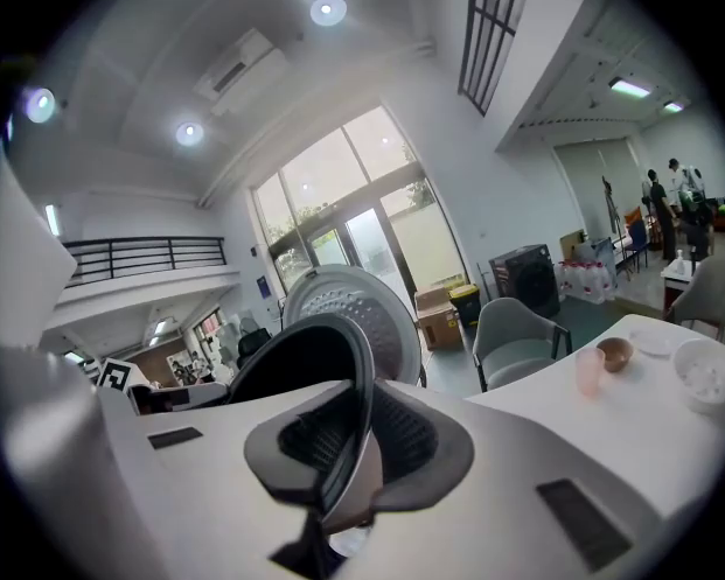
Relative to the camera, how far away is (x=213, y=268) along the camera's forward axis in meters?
3.814

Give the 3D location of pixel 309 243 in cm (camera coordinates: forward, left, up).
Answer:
(407.0, 124.6, 111.3)

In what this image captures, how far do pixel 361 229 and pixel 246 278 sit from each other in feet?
11.179

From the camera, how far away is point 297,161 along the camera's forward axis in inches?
152.63

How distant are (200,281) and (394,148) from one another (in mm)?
5411

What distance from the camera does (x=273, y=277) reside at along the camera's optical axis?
13.974ft

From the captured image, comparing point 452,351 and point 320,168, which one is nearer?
point 452,351

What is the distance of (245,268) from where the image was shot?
4.394 meters

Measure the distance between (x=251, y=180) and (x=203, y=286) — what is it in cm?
319.8

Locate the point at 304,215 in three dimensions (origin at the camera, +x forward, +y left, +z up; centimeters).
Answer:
(401.2, 140.5, 180.9)

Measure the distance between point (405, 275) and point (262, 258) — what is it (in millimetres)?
3532

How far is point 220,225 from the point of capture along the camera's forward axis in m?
4.521

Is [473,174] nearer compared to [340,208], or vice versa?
[473,174]

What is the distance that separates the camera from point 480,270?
9.241 ft

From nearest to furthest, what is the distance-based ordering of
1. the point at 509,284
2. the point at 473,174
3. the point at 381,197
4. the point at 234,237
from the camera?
1. the point at 509,284
2. the point at 473,174
3. the point at 381,197
4. the point at 234,237

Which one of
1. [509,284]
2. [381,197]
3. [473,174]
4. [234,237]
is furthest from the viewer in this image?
[234,237]

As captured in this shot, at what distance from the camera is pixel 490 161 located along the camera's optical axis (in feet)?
7.839

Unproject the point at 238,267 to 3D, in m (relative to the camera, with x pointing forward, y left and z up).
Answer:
(4.486, 3.541, 0.650)

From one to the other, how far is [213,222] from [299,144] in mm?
3547

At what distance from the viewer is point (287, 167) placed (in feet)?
13.075

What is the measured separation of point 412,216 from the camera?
3.342m

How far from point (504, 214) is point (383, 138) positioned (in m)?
2.906
